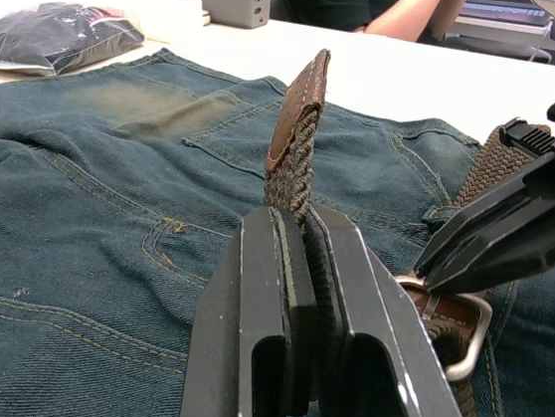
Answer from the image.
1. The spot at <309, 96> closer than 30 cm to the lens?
yes
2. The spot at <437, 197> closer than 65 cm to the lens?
yes
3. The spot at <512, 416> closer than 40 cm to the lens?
yes
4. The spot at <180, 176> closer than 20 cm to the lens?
no
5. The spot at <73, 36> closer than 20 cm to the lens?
no
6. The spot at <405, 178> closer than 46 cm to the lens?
yes
